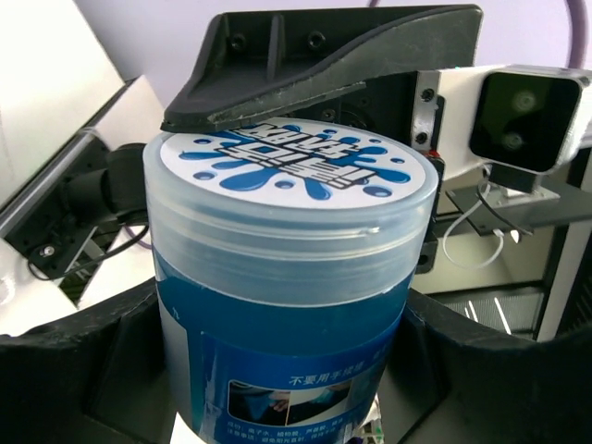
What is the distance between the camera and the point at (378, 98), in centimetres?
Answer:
The depth is 16.7 centimetres.
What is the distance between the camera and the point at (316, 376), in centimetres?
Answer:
The depth is 7.7 centimetres.
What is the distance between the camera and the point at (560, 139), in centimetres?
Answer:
The depth is 15.9 centimetres.
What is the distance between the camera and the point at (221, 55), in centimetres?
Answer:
The depth is 12.3 centimetres.
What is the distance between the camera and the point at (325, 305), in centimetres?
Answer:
The depth is 6.8 centimetres.
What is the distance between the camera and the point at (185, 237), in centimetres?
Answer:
The depth is 6.7 centimetres.
